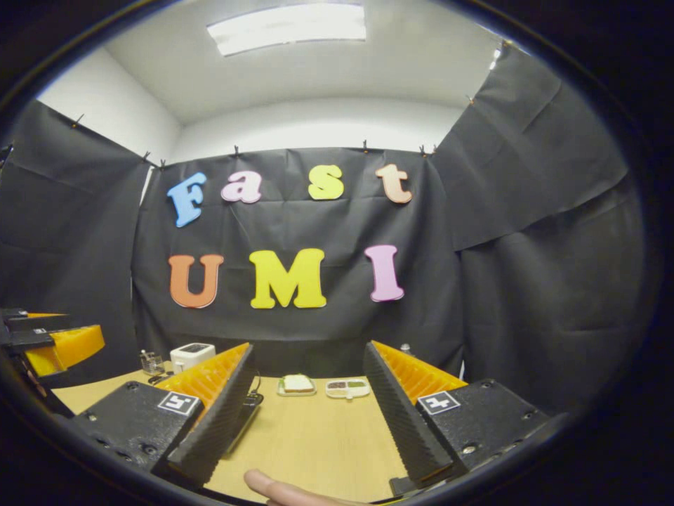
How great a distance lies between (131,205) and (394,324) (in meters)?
1.720

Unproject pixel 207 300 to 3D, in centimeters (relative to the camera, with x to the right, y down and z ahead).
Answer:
(-62.8, 26.5, 94.7)

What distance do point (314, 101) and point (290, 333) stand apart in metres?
2.626

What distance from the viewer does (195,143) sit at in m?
1.773

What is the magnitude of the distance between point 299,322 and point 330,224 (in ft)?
1.909

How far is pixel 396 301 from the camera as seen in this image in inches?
42.05

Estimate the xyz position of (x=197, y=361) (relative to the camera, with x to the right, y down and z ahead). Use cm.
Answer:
(-50.2, 46.0, 62.3)

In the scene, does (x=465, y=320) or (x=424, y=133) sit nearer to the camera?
(x=465, y=320)

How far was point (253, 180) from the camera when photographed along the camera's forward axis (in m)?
1.210

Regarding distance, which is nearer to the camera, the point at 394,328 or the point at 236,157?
the point at 394,328

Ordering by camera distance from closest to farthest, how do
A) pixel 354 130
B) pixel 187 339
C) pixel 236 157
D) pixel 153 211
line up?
1. pixel 187 339
2. pixel 153 211
3. pixel 236 157
4. pixel 354 130

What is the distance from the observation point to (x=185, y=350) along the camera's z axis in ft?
2.128

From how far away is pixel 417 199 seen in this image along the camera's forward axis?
1.229m

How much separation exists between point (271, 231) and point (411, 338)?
3.090 feet

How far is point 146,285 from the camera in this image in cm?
87.1

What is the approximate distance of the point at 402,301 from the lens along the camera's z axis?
42.12 inches

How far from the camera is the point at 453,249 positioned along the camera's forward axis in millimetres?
1127

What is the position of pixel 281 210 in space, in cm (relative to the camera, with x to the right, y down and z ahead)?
(-29.9, -26.4, 117.6)

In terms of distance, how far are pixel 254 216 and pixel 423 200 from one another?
974mm

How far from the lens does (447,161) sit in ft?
3.964

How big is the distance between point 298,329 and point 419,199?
3.393 feet

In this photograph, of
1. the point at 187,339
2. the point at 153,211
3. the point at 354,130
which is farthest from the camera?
the point at 354,130
